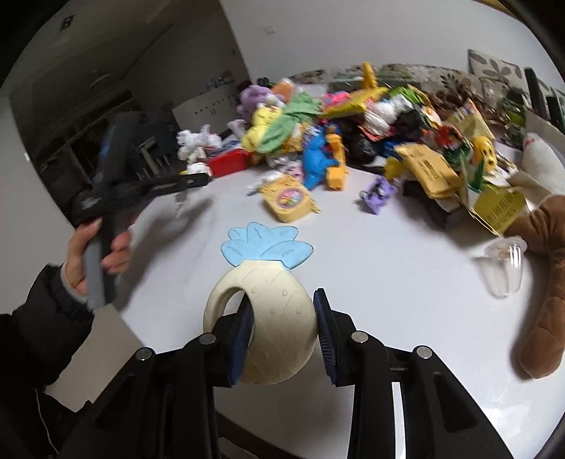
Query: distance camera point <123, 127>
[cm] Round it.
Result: 14
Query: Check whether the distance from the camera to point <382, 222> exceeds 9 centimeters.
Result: Yep
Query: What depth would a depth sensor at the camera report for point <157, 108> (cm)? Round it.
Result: 333
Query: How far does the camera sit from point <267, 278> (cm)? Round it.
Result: 10
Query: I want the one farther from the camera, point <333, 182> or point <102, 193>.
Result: point <333, 182>
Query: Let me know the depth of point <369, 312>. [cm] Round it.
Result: 15
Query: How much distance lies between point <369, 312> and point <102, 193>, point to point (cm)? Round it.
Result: 25
